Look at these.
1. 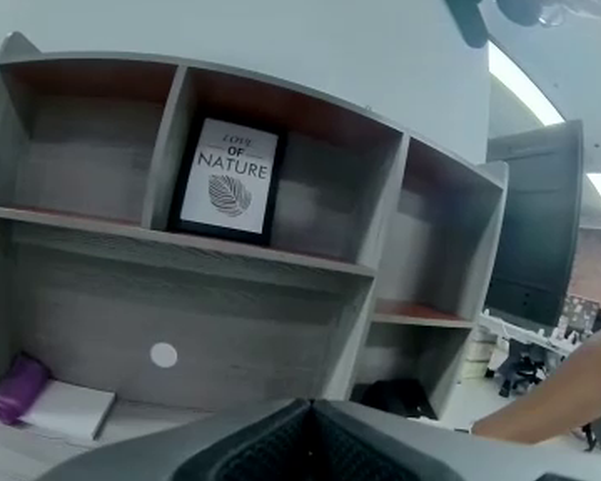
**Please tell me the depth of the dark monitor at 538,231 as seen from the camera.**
667 millimetres

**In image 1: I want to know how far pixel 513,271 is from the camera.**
732 millimetres

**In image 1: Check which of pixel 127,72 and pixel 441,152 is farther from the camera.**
pixel 441,152

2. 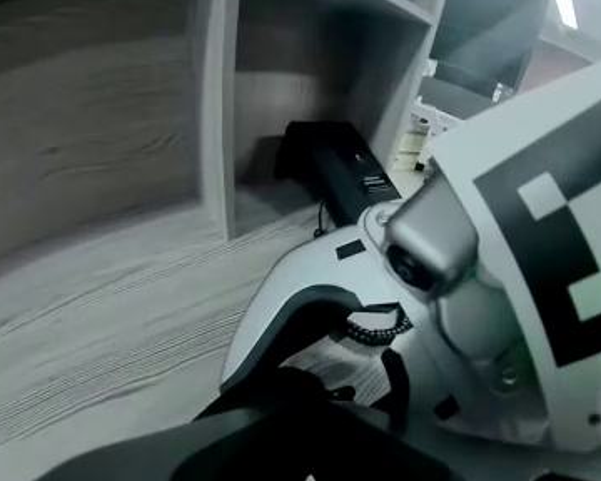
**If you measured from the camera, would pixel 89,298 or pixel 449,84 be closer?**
pixel 89,298

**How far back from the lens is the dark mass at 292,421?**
70 millimetres

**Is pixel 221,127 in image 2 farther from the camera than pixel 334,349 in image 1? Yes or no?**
no

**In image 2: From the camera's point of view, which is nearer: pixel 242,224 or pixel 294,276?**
pixel 294,276

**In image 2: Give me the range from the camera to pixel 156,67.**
245 millimetres

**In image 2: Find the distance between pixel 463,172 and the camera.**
74 millimetres

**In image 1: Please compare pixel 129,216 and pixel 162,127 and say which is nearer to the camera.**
pixel 162,127

